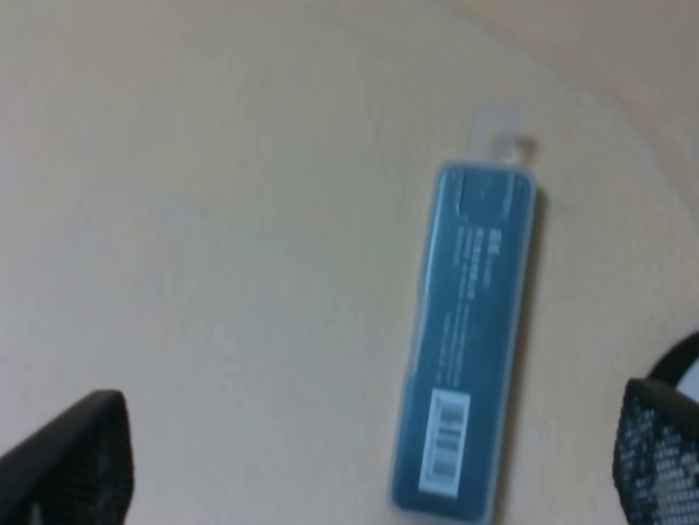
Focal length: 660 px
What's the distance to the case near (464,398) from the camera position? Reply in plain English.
From the viewpoint of this photo, the case near (464,398) is 210 millimeters away.
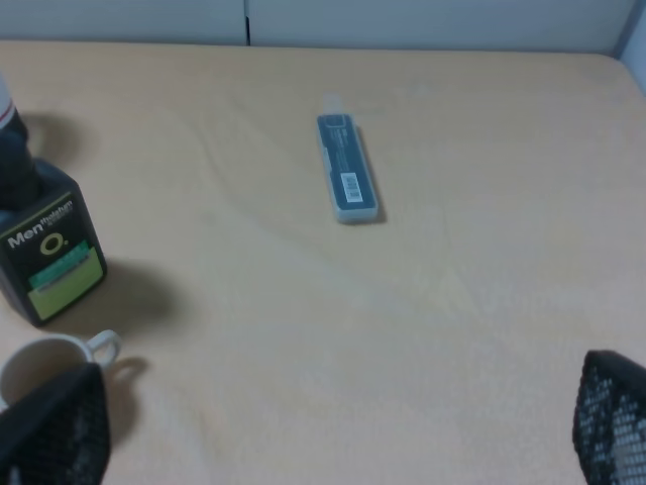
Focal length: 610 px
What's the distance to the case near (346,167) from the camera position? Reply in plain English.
From the viewpoint of this photo, the case near (346,167) is 521 millimeters away.
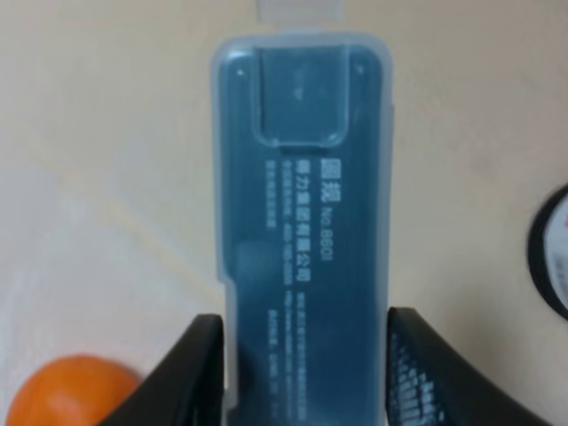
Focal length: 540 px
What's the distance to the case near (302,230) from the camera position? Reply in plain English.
From the viewpoint of this photo, the case near (302,230) is 102 millimeters away.
